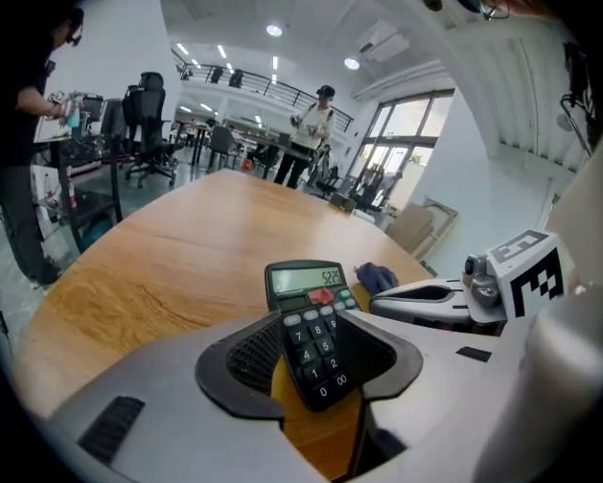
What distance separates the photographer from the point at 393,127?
11.175 feet

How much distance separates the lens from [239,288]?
6.33 inches

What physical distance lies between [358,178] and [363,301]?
5.07m

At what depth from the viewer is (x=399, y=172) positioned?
3179 millimetres

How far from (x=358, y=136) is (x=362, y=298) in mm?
6650

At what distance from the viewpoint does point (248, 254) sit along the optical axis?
220mm

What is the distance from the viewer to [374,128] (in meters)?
4.24

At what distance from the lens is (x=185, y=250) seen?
17.4 centimetres

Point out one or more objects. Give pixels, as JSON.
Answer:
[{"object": "calculator", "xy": [313, 324]}]

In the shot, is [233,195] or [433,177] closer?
[233,195]

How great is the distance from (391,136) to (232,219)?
17.771ft

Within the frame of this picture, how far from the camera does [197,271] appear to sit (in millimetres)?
155

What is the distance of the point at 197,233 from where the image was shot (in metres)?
0.21

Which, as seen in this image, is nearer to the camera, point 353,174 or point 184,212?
point 184,212

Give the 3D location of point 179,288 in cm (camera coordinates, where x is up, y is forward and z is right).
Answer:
(-5.1, 12.8, -13.2)

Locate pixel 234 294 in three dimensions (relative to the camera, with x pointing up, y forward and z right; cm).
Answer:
(-6.0, 15.2, -7.6)

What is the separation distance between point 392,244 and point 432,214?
230.0 centimetres

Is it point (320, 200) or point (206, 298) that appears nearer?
point (206, 298)
